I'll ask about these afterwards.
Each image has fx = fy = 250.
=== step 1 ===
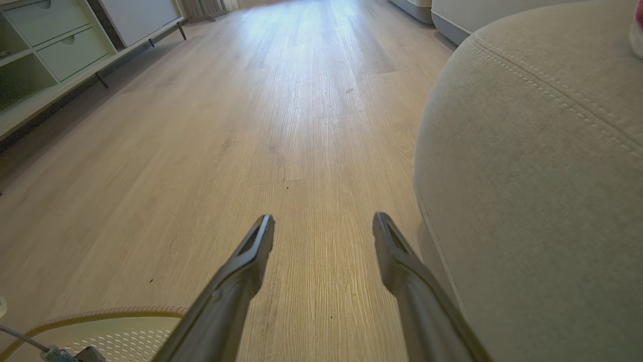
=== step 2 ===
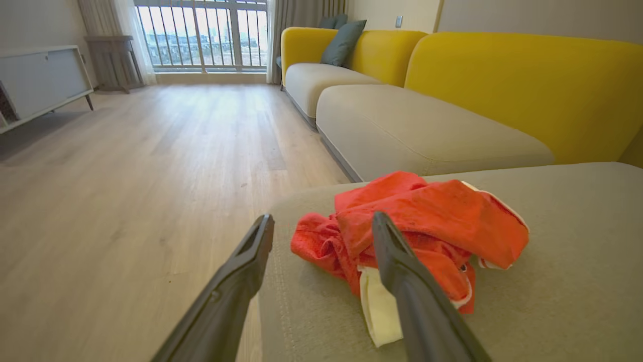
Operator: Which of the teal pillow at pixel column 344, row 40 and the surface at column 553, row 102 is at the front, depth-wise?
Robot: surface at column 553, row 102
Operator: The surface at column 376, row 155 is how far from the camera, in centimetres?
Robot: 92.2
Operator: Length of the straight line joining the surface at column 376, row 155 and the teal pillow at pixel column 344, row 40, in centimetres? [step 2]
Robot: 191.0
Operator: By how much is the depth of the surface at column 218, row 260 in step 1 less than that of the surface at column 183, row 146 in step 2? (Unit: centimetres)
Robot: 102.6
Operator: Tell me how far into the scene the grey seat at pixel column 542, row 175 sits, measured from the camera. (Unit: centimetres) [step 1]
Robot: 16.1
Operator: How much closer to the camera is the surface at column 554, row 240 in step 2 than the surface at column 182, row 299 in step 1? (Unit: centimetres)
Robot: 9.9
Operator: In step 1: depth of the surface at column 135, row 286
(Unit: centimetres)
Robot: 49.7
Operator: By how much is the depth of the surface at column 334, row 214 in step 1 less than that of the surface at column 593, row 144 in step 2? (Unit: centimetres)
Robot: 28.0
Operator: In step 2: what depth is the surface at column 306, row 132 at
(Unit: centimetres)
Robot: 182.4
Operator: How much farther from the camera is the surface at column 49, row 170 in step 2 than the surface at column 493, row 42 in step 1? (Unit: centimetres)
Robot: 97.8
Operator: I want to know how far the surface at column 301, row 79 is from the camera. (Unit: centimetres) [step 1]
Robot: 115.7
